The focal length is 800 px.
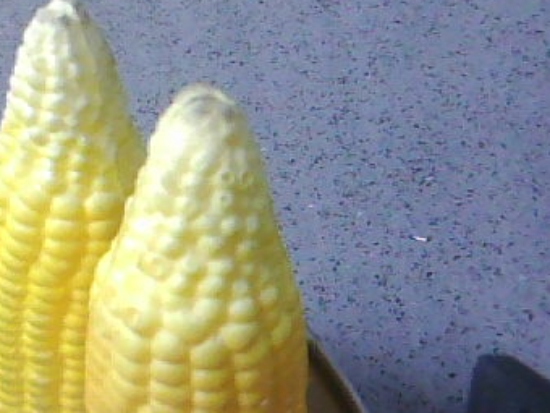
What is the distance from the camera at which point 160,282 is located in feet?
0.427

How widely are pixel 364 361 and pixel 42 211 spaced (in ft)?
0.679

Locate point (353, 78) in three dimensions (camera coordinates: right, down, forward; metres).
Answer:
(0.043, -0.070, 0.441)

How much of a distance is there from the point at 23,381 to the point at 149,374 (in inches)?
2.52

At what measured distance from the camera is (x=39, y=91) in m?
0.153

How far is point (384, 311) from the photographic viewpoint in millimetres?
350

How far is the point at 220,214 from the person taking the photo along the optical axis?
126 millimetres

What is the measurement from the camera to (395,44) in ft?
1.475

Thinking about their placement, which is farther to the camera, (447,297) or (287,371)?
(447,297)

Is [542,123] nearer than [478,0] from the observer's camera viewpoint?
Yes

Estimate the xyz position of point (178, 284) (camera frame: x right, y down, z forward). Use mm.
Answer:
(-15, 13, 128)

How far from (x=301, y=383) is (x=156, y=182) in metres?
0.048

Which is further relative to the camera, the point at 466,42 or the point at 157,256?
the point at 466,42

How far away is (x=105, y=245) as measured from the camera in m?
0.166

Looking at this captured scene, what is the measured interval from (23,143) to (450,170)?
26.9cm

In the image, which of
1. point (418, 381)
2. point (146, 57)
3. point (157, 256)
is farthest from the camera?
point (146, 57)

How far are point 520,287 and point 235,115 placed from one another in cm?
25.1

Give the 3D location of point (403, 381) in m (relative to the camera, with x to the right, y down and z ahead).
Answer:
(0.052, 0.071, 0.329)

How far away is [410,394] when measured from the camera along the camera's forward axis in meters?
0.326

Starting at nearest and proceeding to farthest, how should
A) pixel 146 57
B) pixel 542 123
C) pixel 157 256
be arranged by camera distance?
pixel 157 256 < pixel 542 123 < pixel 146 57

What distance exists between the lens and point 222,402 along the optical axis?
13.4 centimetres

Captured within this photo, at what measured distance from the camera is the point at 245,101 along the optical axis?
447 millimetres
